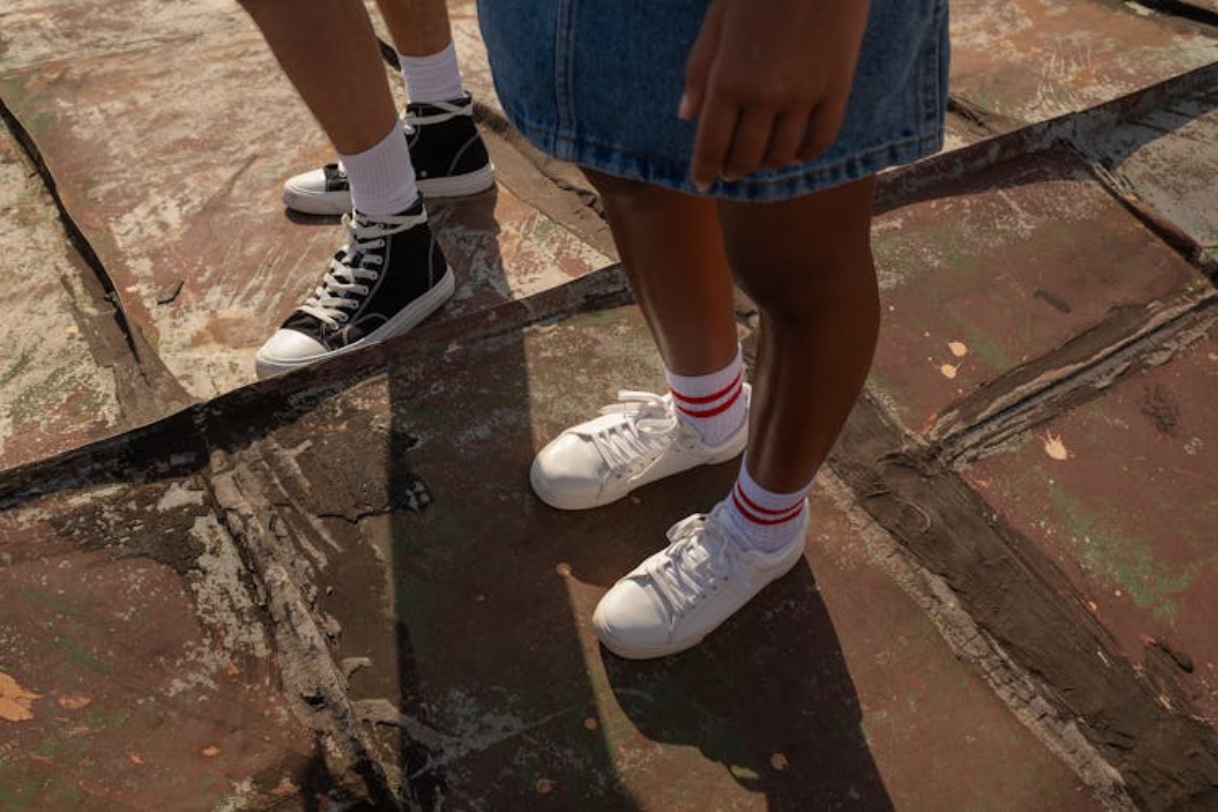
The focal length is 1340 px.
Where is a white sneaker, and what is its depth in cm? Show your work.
Position in the image: (689, 587)
Endpoints: (600, 639), (807, 517)
Apparent size = √((807 - 600)² + (639 - 517)²) = 240 px
Physical size ≈ 22.6 cm
Depth = focal length · physical size / apparent size = 1340 · 22.6 / 240 = 126.2 cm
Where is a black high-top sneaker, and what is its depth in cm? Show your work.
Position in the image: (429, 156)
Endpoints: (285, 202), (481, 137)
Apparent size = √((481 - 285)² + (202 - 137)²) = 206 px
Physical size ≈ 26.6 cm
Depth = focal length · physical size / apparent size = 1340 · 26.6 / 206 = 173.0 cm
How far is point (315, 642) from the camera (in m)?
1.249
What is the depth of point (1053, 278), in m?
1.614
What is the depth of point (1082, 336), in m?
1.539
